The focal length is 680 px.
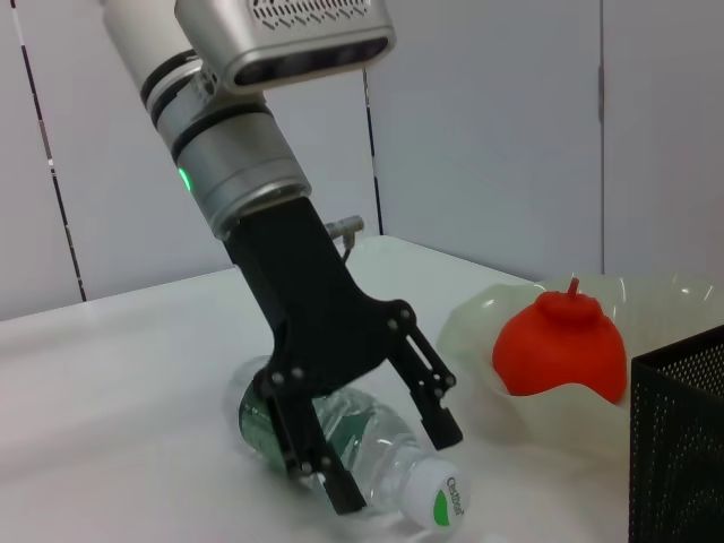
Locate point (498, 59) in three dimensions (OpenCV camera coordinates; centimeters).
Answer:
(13.0, -21.5, 69.4)

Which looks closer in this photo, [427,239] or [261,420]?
[261,420]

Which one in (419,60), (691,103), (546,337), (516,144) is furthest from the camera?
(419,60)

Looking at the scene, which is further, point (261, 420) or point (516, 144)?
point (516, 144)

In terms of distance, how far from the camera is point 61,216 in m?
0.814

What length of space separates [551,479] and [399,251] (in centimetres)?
52.1

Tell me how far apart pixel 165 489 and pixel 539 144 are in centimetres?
46.0

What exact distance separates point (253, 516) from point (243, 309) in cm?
36.6

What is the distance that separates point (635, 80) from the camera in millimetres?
557

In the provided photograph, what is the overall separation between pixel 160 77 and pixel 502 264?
51.7 centimetres

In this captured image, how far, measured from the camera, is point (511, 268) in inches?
29.38

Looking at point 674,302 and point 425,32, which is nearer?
point 674,302

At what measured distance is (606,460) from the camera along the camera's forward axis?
39.8 centimetres

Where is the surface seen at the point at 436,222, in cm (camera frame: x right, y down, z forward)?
(8.3, -6.4, 85.9)

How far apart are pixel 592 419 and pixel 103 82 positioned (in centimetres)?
67.0

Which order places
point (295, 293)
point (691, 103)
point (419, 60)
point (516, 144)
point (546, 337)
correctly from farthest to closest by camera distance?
point (419, 60) → point (516, 144) → point (691, 103) → point (546, 337) → point (295, 293)

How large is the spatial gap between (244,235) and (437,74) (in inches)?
21.26

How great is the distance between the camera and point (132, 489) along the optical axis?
42.1cm

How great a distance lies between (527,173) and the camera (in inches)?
27.23

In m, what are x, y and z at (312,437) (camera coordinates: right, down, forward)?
(-0.024, 0.070, 0.293)

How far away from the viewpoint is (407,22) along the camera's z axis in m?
0.816

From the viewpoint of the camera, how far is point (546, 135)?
2.153 feet

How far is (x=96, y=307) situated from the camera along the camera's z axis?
0.788 metres
